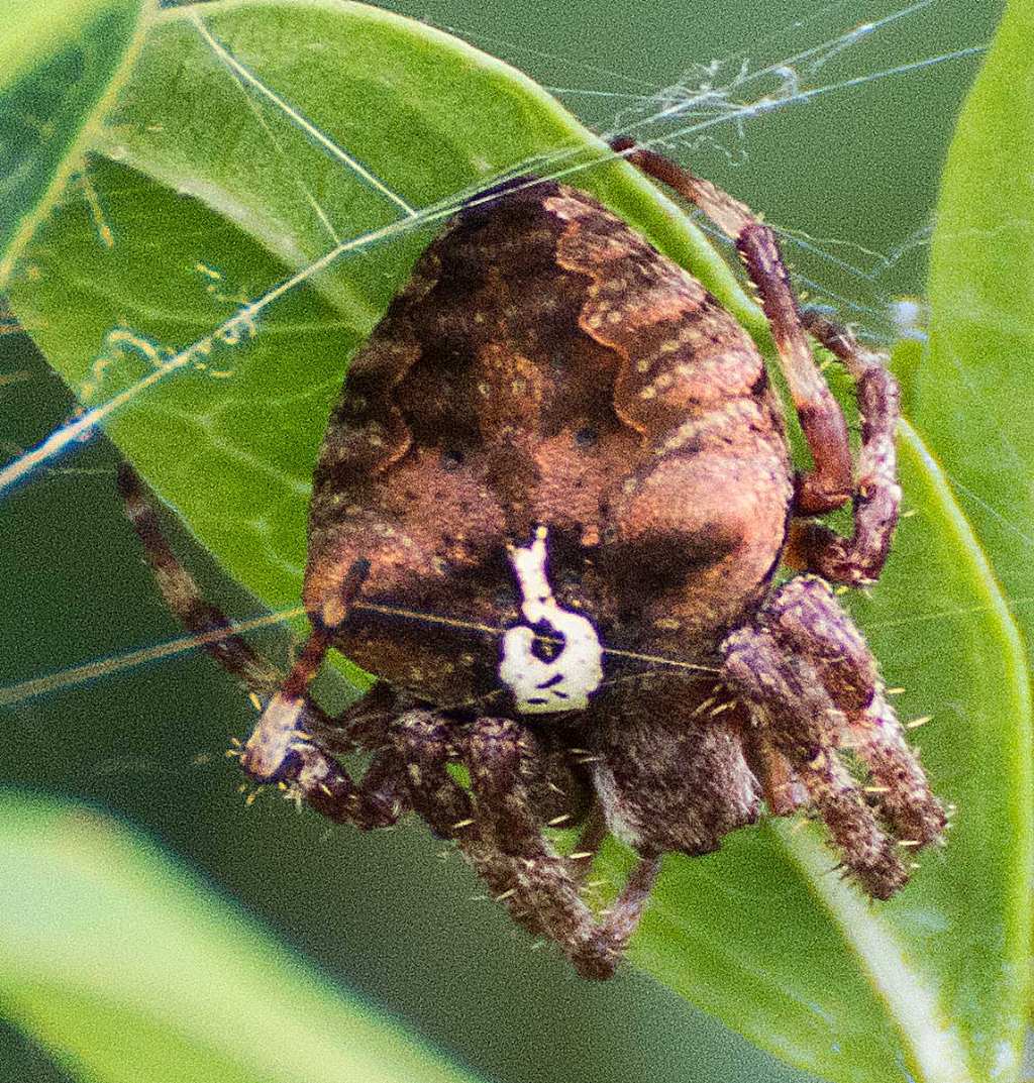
(1) i need the depth for the brown spider seen at [585, 544]
I need it in inches.
Solution: 2.0
